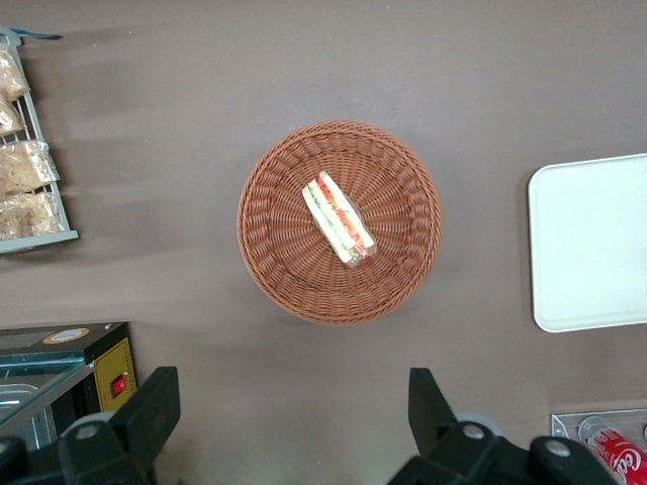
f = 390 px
you're the gripper. is the sandwich less than 820mm from your fingertips? Return a boolean.
true
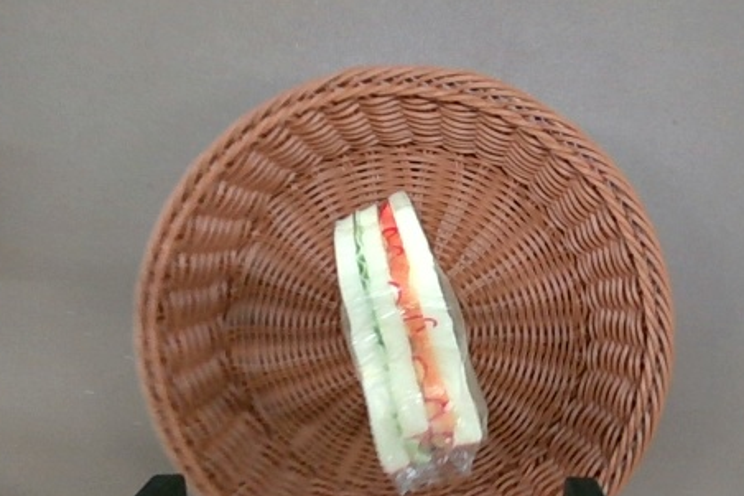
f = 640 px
you're the gripper. is the basket at [555, 241] less than 99mm from your fingertips? Return a boolean.
false
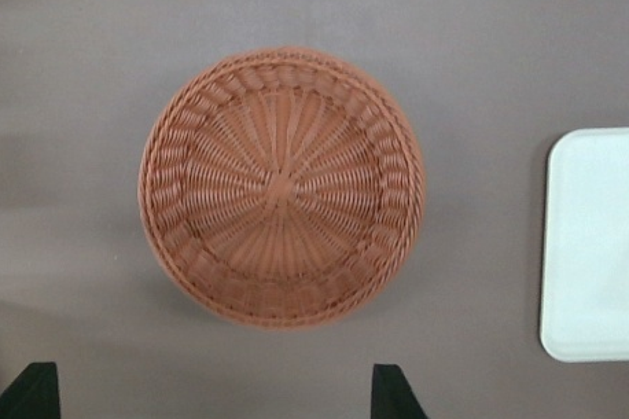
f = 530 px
you're the gripper. is the basket at [280, 186] less than 200mm from your fingertips? Return a boolean.
false
